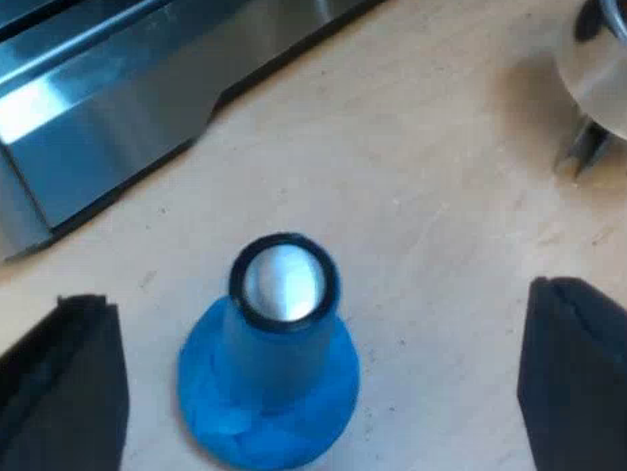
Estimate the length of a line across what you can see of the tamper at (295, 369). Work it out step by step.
Actual size ≈ 4.9 cm
Endpoints: (204, 312), (354, 407)
Apparent size = √((354 − 204)² + (407 − 312)²) = 178 px
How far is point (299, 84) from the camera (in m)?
0.298
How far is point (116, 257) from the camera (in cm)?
25.4
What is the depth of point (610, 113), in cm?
24.5
